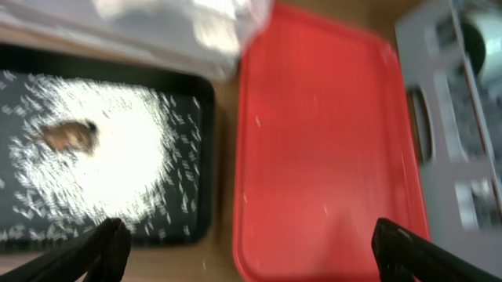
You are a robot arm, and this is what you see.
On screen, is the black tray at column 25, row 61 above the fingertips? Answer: Yes.
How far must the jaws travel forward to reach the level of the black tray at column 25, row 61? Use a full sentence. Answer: The axial distance from the jaws to the black tray is 19 centimetres.
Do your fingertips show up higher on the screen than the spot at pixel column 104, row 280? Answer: Yes.
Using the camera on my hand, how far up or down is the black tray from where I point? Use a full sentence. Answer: To line the gripper up with the black tray in its own frame, it must move 3 centimetres up.
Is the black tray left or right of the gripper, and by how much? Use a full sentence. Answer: The left/right gap between the gripper fingers and the black tray measures 23 centimetres to the left.
